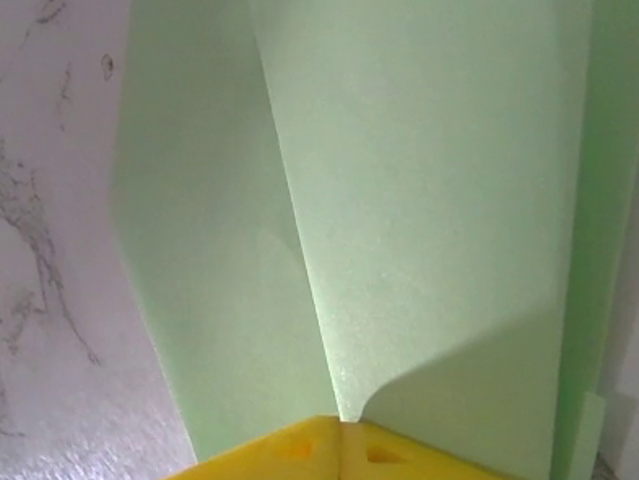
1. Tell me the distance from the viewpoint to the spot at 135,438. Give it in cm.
12.9 cm.
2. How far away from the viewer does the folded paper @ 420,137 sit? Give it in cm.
8.3 cm.
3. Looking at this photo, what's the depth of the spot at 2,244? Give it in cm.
15.8 cm.
